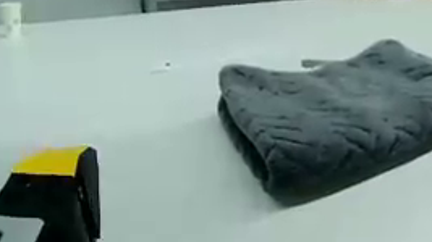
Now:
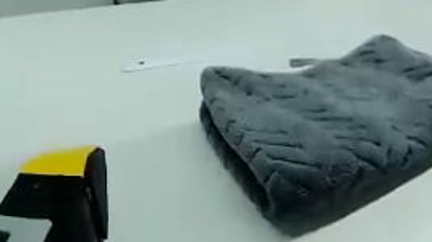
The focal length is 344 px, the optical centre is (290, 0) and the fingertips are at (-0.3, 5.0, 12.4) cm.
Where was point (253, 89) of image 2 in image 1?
[264, 84]
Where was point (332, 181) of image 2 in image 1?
[323, 159]
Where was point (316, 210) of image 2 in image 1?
[309, 184]
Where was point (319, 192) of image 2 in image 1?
[312, 168]
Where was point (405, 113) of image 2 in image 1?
[398, 107]
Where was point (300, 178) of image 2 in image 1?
[295, 154]
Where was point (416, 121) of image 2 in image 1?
[407, 114]
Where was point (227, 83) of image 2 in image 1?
[242, 78]
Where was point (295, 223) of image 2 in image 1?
[291, 195]
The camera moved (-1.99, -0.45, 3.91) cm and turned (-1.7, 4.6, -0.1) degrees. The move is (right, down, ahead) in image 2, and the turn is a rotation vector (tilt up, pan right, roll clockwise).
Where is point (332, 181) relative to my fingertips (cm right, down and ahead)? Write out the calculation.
In image 1: (323, 159)
Lens distortion: noticeable, but triangulation still works here
With the camera's turn undone = (323, 159) rotated by (1.7, -4.6, 0.1) degrees = (295, 146)
Parallax in x = 295 − 332 = -37 px
Pixels from centre = 295 − 290 = 5 px
Depth = (focal length × move right − pixels from centre × move ahead) ÷ parallax = (344 × (-1.99) − 5 × 3.91) ÷ (-37) = (-684.56 − 19.55) ÷ (-37) = -704.11 ÷ (-37) = 19.0 cm
Right of the camera ≈ 2.6 cm
Down from the camera ≈ 11.2 cm
Offset = (right, down, depth) − fingertips = (2.6, 11.2, 19.0) − (-0.3, 5.0, 12.4) = (2.9, 6.2, 6.6) cm
If I closed now, would that point be between the fingertips? no
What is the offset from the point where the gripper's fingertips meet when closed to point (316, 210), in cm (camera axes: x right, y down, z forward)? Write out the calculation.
In image 1: (309, 184)
Lens distortion: too large to triangulate
Estimated depth ≈ 17.8 cm
Right of the camera ≈ 1.5 cm
Down from the camera ≈ 12.6 cm
Offset = (right, down, depth) − fingertips = (1.5, 12.6, 17.8) − (-0.3, 5.0, 12.4) = (1.8, 7.6, 5.4) cm
If I closed now, would that point be between the fingertips? no
